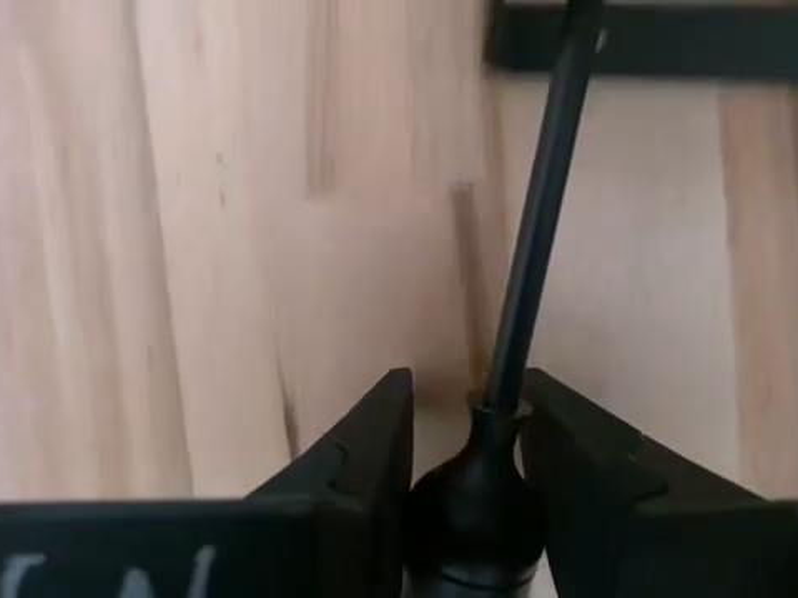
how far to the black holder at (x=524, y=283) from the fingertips Approximately 1.5 inches.
